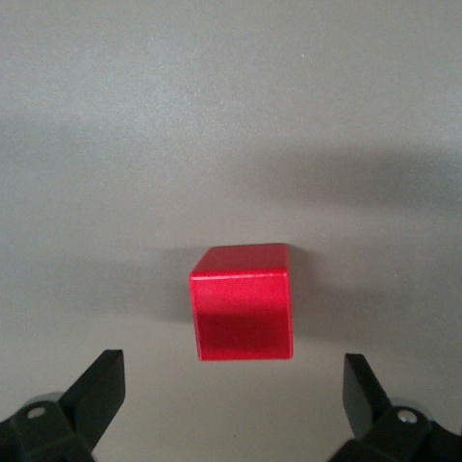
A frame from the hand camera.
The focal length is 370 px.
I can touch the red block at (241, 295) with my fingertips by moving 0.1 in to the right, 1.2 in up and 1.1 in forward.
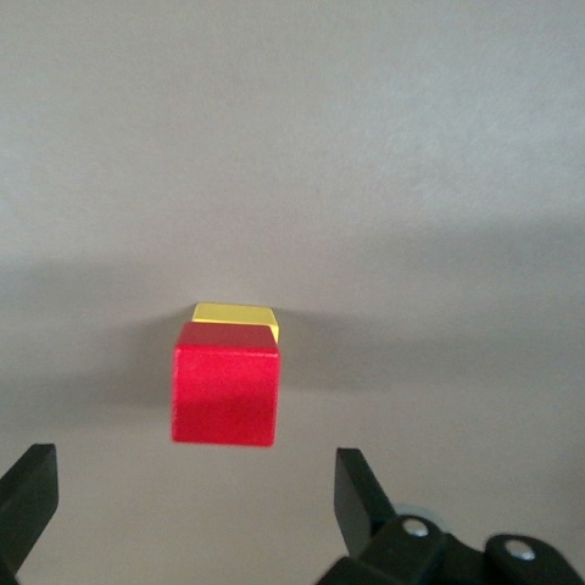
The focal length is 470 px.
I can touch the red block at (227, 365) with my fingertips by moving 0.4 in to the right, 1.0 in up and 2.3 in forward.
